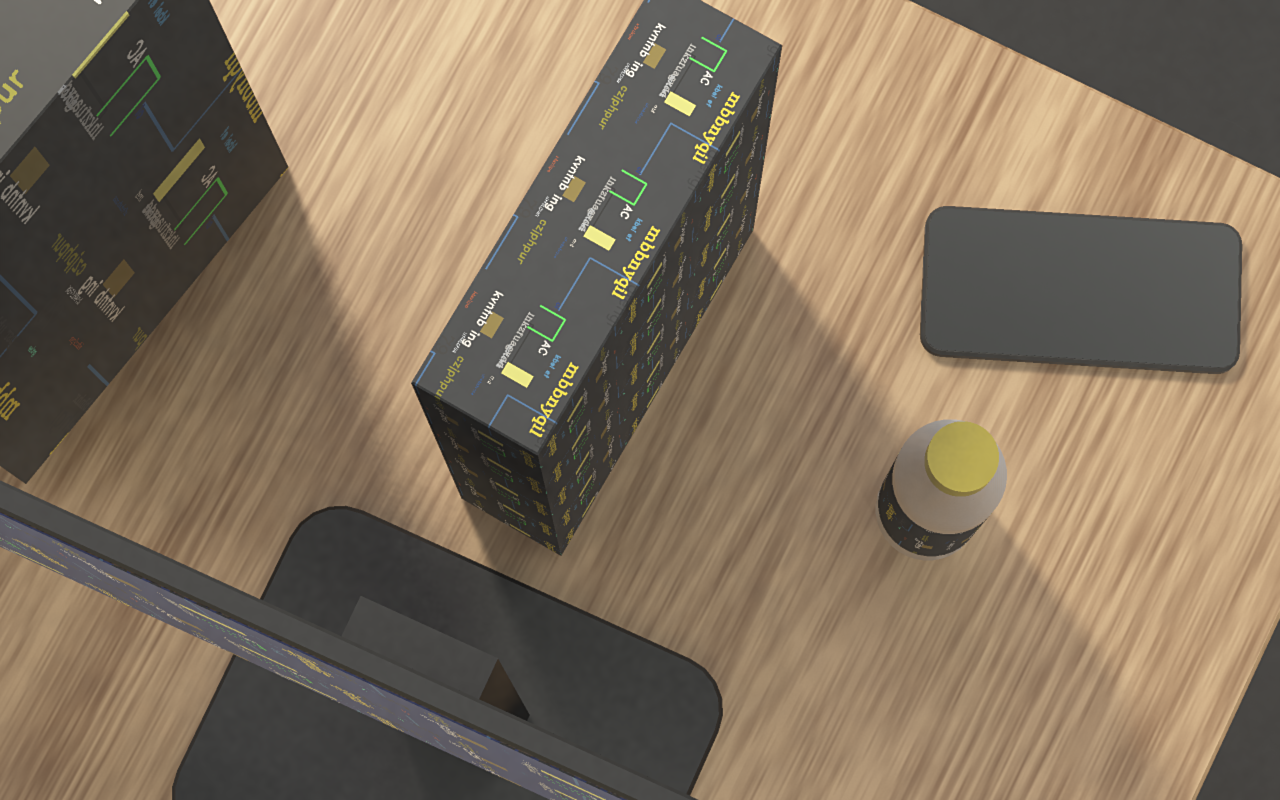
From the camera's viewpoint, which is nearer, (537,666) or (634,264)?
(634,264)

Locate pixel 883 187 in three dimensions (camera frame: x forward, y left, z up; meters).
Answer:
(1.279, -0.118, 0.103)

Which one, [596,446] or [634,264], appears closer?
[634,264]

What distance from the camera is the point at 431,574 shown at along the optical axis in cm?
123.3

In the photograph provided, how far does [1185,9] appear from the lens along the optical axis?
7.018 ft

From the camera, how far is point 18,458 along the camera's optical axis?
1.22 m

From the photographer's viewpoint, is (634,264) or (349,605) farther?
(349,605)

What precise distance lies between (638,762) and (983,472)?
8.98 inches

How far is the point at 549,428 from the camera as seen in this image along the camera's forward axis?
0.98 m

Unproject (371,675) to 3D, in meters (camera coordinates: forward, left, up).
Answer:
(0.741, 0.075, -0.077)

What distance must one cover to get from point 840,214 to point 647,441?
0.14m

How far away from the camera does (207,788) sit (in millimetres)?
1215

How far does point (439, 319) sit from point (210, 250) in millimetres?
114

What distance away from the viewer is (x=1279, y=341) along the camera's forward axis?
1.26 metres

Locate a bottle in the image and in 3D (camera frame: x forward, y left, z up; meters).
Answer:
(940, 489), at (1.114, -0.127, -0.038)

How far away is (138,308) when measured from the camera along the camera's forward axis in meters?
1.22

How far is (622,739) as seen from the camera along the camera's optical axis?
121.9 centimetres

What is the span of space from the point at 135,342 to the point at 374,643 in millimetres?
349
